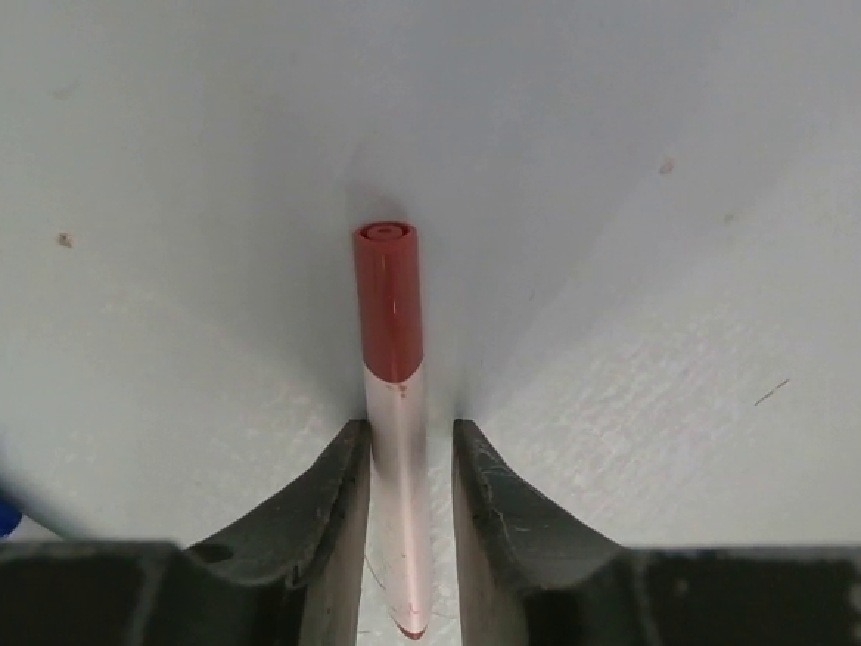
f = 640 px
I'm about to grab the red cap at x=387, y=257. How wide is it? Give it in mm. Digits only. 12
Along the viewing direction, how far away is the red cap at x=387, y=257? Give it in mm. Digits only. 118
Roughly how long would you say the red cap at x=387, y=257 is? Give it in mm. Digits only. 34
